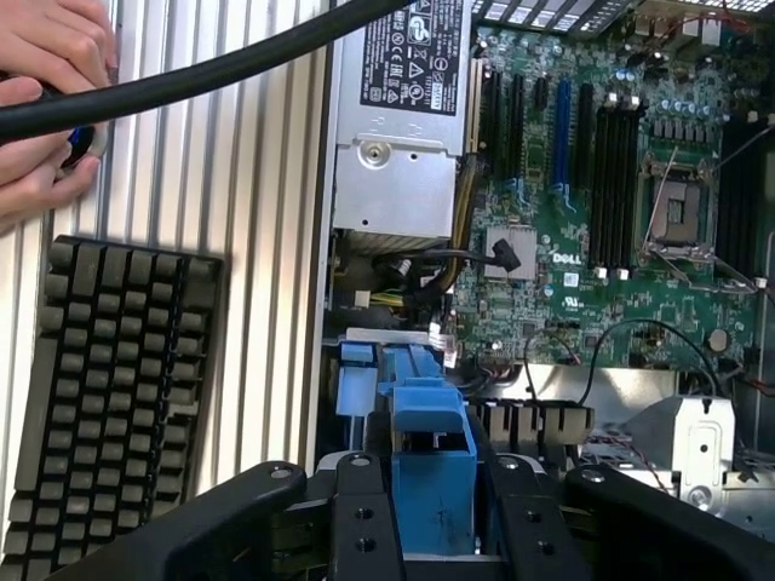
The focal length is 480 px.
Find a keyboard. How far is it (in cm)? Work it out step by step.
Position in the image: (108, 387)
Edges: (26, 405), (193, 431)
Size in the image = sqrt((193 - 26)^2 + (431 - 405)^2) = 169 px
True size: about 12.0 cm
Distance = focal length * true size / size in the image = 480 * 12.0 / 169 = 34.1 cm
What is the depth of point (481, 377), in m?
0.40
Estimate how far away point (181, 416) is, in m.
0.37
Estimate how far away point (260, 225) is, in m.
0.40
